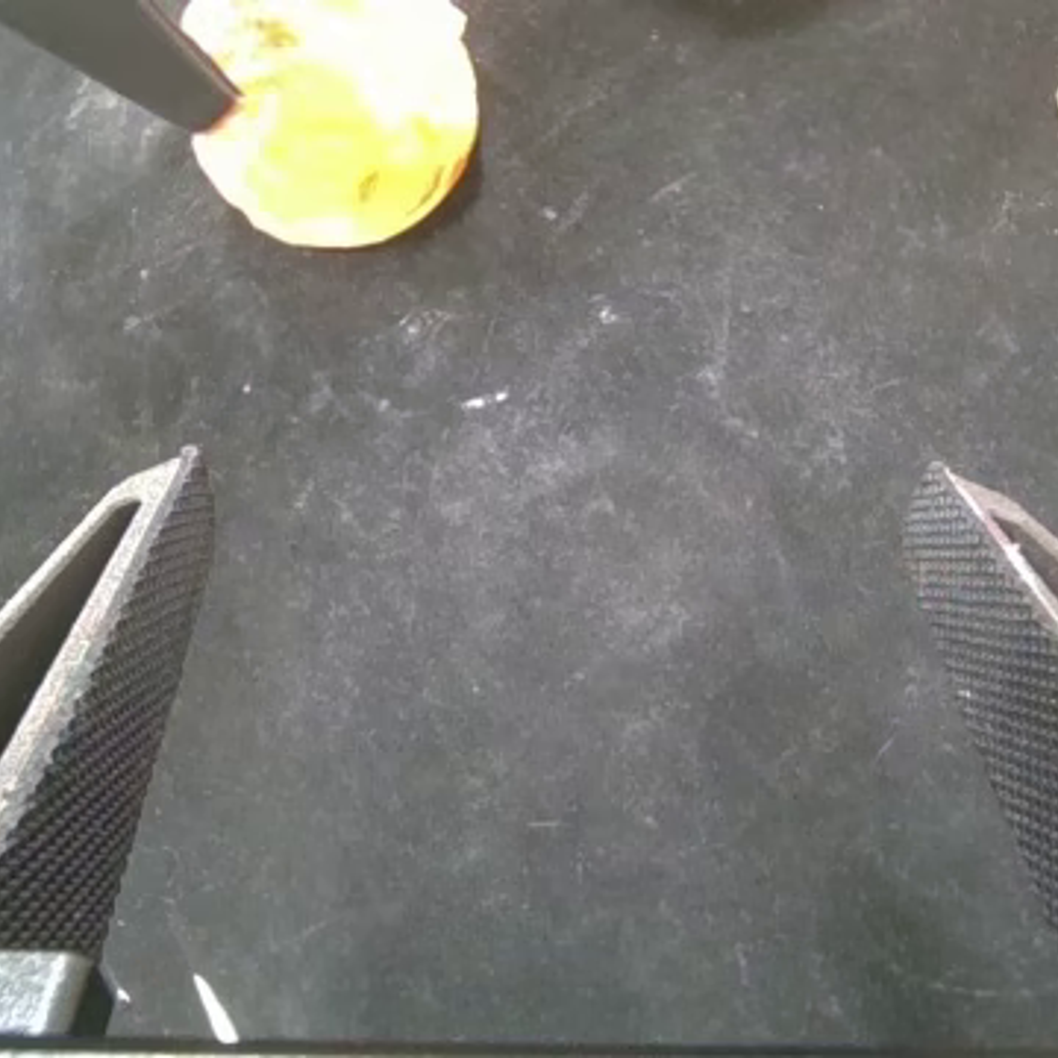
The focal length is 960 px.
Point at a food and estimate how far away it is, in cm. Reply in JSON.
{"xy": [333, 157], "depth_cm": 23.2}
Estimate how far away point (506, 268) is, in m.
0.246
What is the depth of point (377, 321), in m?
0.248
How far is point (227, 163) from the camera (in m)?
0.239
